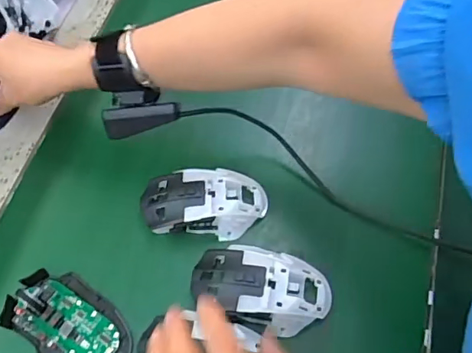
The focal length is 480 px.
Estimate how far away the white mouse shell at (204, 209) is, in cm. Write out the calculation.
Edge pixels: (141, 196), (267, 210)
True size ~ 11.7 cm
Size in the image = sqrt((267 - 141)**2 + (210 - 196)**2) = 127 px
Distance = focal length * true size / size in the image = 480 * 11.7 / 127 = 44.2 cm
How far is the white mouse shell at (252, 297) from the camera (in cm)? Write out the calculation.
Edge pixels: (192, 273), (331, 306)
True size ~ 12.2 cm
Size in the image = sqrt((331 - 192)**2 + (306 - 273)**2) = 143 px
Distance = focal length * true size / size in the image = 480 * 12.2 / 143 = 41.0 cm
